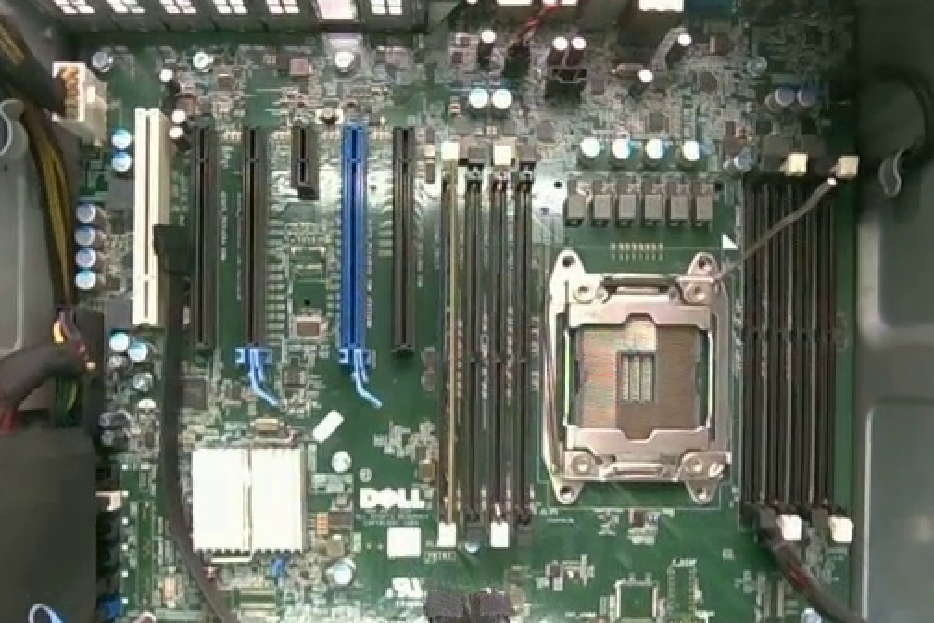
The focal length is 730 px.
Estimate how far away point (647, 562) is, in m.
0.30
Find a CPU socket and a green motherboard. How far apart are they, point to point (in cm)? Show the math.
CPU socket: pixel (634, 345), depth ≈ 30.0 cm
Green motherboard: pixel (347, 494), depth ≈ 30.4 cm
Offset in the image plane ≈ 13.4 cm
Depth offset = 30.4 - 30.0 = 0.4 cm
Distance = √(offset in the image plane² + depth offset²) = √(13.4² + 0.4²) = 13.4 cm
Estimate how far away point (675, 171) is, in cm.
30.3
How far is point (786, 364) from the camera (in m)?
0.30
